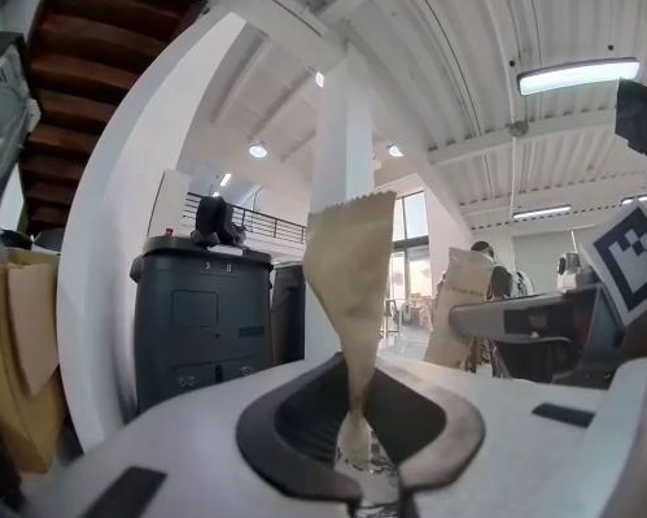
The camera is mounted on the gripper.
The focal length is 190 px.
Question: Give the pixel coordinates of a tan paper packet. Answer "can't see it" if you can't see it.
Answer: <353, 309>

